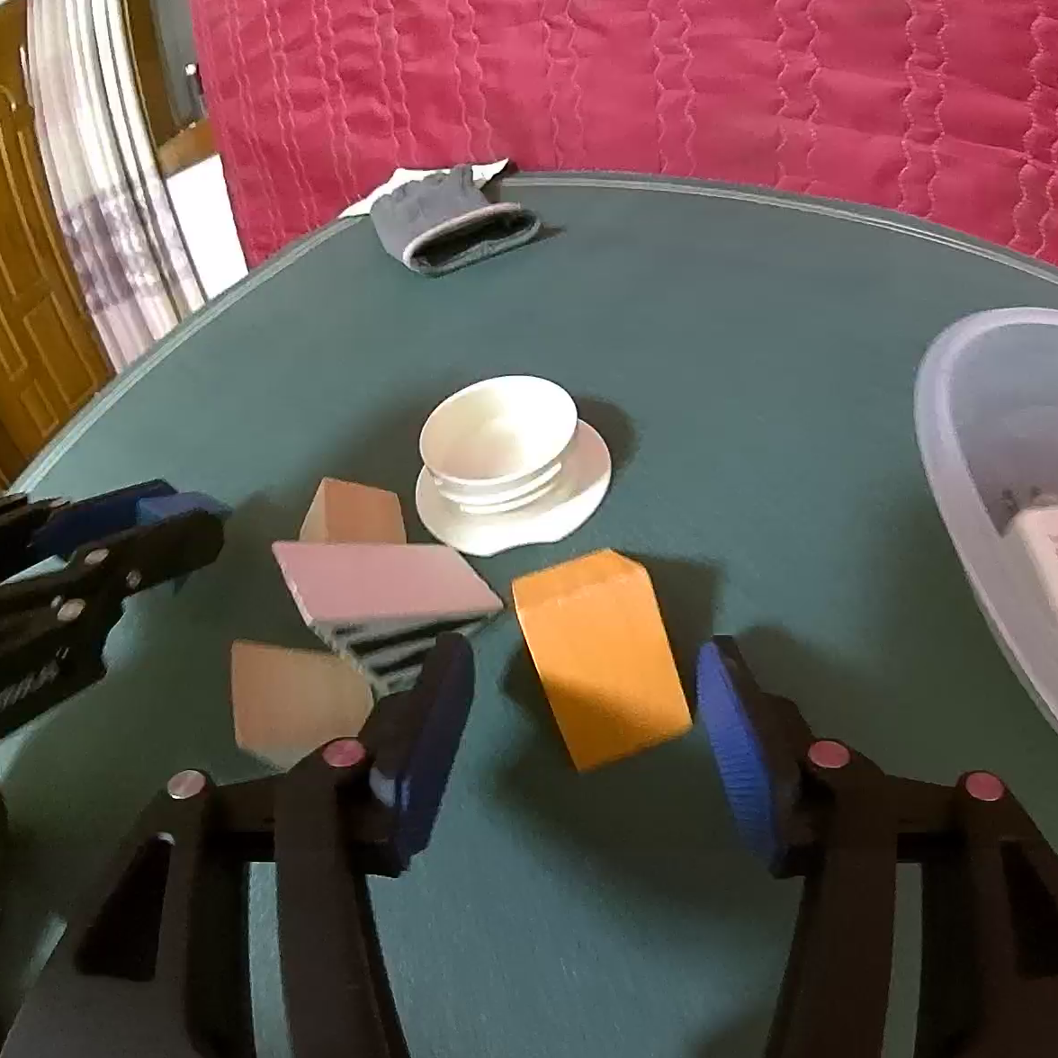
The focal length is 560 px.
Question: Does the left side of the frame lie nearer to the tan block at (344, 511) than the right side does?
Answer: yes

Question: Is this statement false or true: the tan block at (344, 511) is not to the right of the orange block at (588, 613)?
Answer: true

